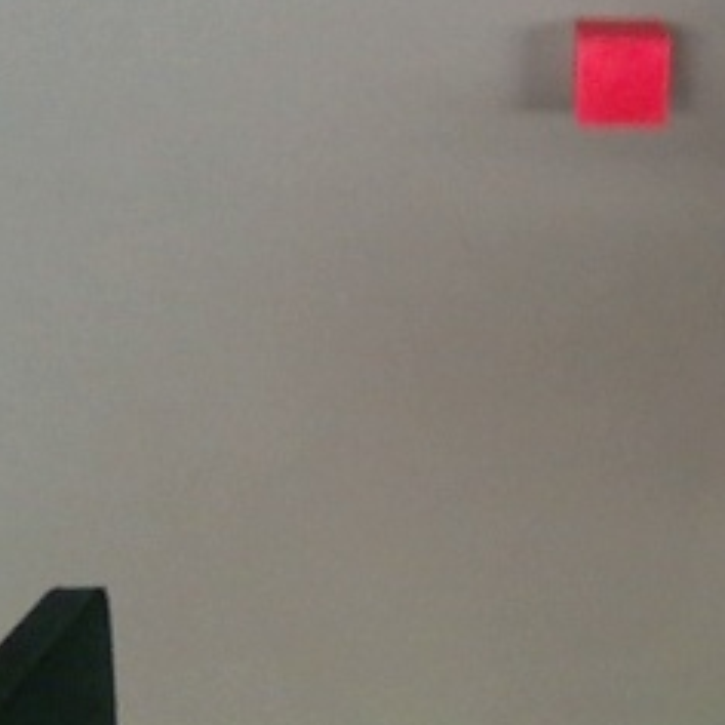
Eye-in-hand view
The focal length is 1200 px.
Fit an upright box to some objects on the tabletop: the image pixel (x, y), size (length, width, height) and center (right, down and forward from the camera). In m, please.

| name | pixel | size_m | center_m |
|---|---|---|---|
| red cube | [622, 66] | [0.035, 0.034, 0.037] | [0.099, -0.112, 0.442] |

